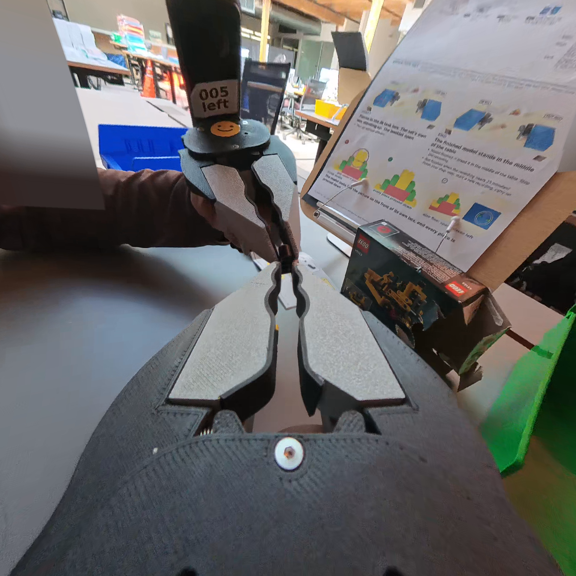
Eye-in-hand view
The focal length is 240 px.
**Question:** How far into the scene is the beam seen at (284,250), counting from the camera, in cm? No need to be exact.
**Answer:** 15 centimeters

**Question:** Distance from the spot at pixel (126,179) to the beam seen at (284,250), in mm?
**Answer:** 267 millimeters

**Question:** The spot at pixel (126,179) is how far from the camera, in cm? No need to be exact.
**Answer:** 30 centimeters

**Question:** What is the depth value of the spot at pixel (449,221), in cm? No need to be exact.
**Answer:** 32 centimeters

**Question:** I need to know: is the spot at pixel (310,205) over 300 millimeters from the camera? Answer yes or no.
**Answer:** yes

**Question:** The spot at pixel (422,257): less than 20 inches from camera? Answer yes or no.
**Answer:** yes

